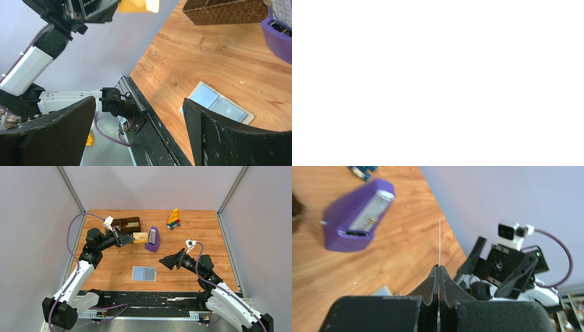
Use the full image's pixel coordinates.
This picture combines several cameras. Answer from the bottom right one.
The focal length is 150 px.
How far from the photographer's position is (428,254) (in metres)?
0.612

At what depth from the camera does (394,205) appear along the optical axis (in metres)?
0.555

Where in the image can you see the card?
[440,240]

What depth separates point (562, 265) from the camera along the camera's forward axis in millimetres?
708

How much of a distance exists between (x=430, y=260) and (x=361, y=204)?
1.223 feet

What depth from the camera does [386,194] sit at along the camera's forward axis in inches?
10.61

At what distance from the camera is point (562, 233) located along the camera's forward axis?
25.95 inches

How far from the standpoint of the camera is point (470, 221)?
0.816 m

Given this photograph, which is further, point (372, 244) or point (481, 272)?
point (372, 244)

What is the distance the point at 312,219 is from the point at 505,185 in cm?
72.6

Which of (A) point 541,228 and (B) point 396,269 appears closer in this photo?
(B) point 396,269

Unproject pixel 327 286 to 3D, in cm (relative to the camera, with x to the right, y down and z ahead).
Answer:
(-24.2, 7.8, 31.5)

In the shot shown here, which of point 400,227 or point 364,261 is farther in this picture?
point 400,227

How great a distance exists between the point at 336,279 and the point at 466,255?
2.244ft

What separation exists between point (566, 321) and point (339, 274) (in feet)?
15.366

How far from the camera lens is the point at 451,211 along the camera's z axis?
0.839 meters

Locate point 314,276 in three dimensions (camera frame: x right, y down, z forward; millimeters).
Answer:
(-262, 53, 305)

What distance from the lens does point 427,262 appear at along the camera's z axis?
589 millimetres
